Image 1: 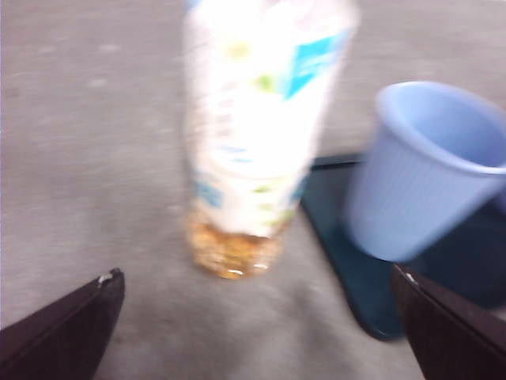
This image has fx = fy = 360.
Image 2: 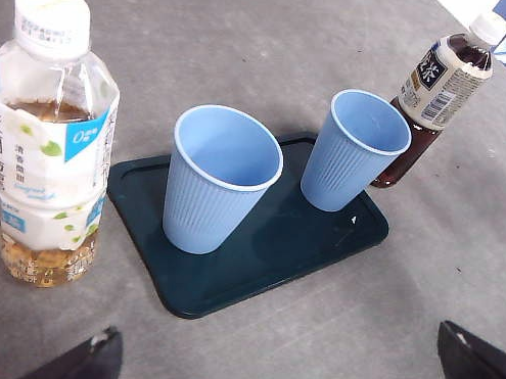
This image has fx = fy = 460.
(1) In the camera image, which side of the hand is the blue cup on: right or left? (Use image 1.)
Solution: right
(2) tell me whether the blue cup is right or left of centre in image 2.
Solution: right
